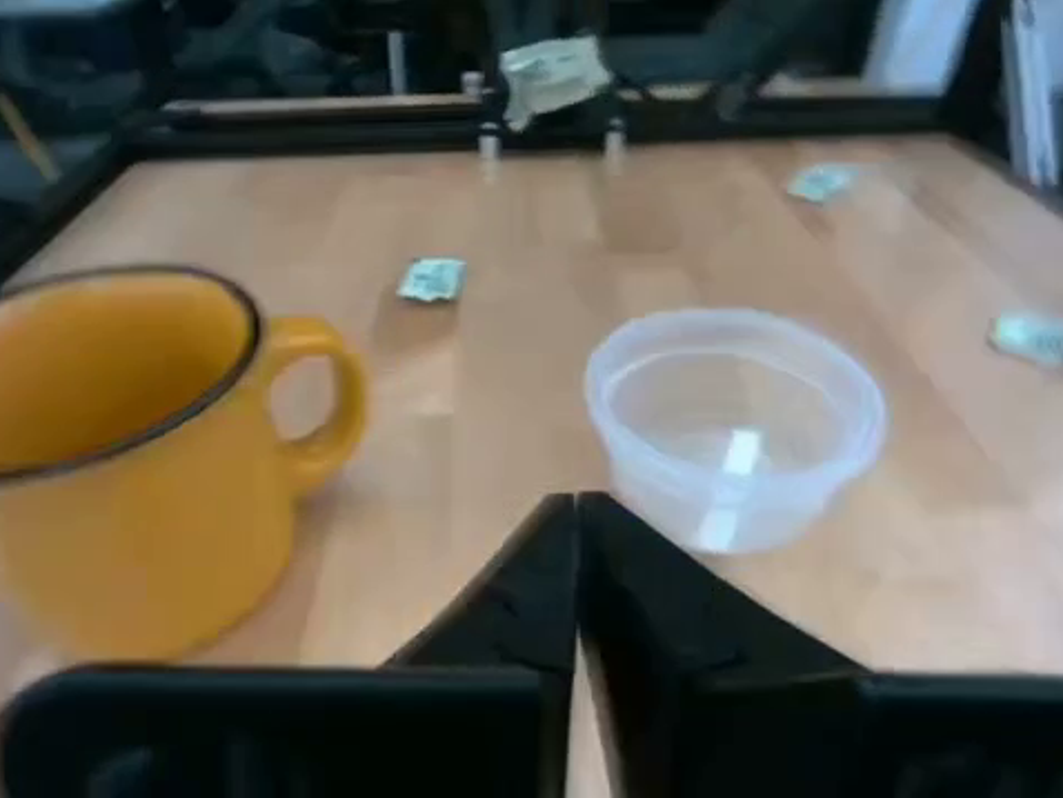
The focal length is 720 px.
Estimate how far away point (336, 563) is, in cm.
27.3
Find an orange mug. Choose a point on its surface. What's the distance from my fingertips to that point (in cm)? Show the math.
Where the fingertips would meet: at (575, 530), depth ~ 11.0 cm
Orange mug: at (70, 407), depth ~ 26.2 cm
Ahead = object depth - fingertip depth = 26.2 - 11.0 = 15.2 cm
Right of the fingertips ~ -17.1 cm
Down from the fingertips ~ -1.8 cm
Straight-line distance = sqrt(ahead**2 + right**2 + down**2) = sqrt(15.2**2 + (-17.1)**2 + (-1.8)**2) = 22.9 cm
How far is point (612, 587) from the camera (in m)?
0.08
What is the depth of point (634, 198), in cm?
54.7
